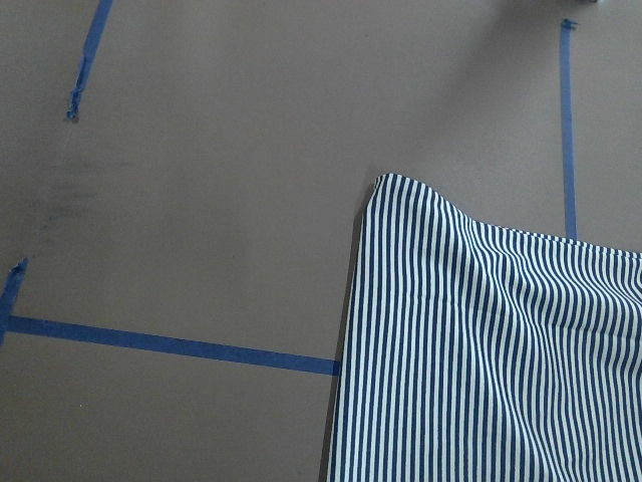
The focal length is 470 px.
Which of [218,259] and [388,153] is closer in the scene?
[218,259]

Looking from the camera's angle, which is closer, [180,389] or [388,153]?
[180,389]

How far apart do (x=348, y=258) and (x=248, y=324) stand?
86 millimetres

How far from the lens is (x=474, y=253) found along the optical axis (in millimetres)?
355

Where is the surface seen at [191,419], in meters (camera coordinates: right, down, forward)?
(-0.083, 0.111, 0.296)

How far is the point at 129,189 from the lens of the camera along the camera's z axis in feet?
1.080

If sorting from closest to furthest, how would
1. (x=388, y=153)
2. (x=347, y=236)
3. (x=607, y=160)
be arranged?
(x=347, y=236) → (x=388, y=153) → (x=607, y=160)

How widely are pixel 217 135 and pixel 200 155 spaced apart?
2.1 cm

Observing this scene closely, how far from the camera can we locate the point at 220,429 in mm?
297

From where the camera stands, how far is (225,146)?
13.76 inches

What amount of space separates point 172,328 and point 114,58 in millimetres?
210

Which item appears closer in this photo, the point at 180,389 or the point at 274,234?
the point at 180,389

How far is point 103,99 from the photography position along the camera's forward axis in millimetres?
344

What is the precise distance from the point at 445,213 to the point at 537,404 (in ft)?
0.497

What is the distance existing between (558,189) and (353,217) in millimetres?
178

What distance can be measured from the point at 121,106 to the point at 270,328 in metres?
0.196

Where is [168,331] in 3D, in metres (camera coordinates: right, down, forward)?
(-0.101, 0.058, 0.308)

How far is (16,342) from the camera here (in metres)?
0.291

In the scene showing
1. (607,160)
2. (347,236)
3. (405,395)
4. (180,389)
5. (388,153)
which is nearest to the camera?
(180,389)

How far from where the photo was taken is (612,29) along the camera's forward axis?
447mm

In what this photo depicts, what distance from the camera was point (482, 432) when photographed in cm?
32.1

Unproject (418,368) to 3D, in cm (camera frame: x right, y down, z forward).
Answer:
(6.8, 8.7, 32.8)

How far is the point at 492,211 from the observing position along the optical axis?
0.373 m
